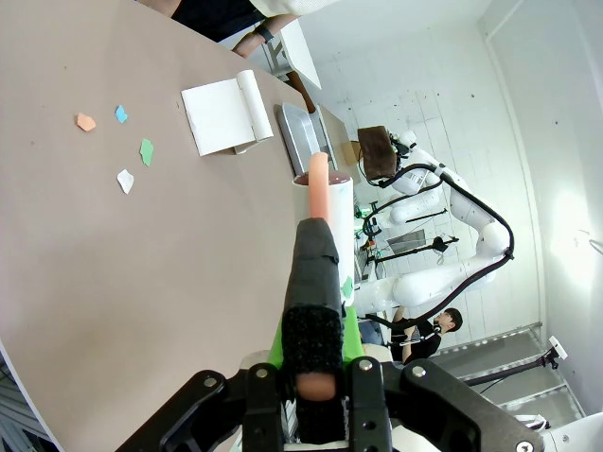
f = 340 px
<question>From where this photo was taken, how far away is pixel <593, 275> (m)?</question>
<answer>I'd say 2.17 m.</answer>
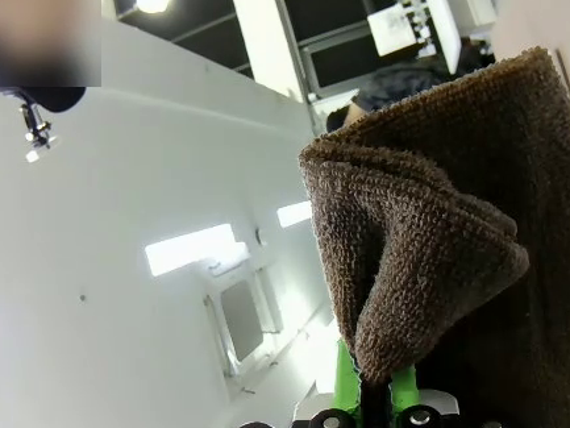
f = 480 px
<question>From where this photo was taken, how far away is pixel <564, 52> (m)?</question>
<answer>I'd say 0.53 m.</answer>
